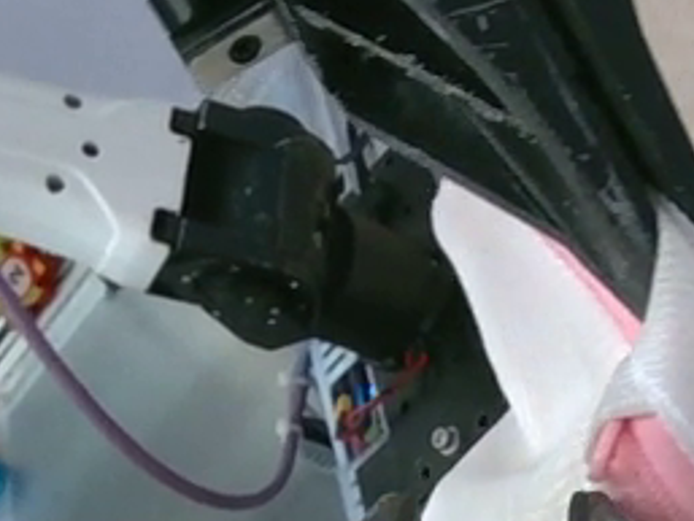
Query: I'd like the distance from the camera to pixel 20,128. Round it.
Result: 18 in
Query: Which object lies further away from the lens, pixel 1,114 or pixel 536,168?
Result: Pixel 1,114
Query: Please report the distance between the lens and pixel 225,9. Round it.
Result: 8 in
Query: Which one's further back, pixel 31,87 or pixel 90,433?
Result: Pixel 90,433
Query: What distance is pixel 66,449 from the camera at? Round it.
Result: 34 in
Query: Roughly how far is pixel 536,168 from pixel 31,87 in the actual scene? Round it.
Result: 14 in
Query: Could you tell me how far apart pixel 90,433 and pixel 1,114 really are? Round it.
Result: 16 in
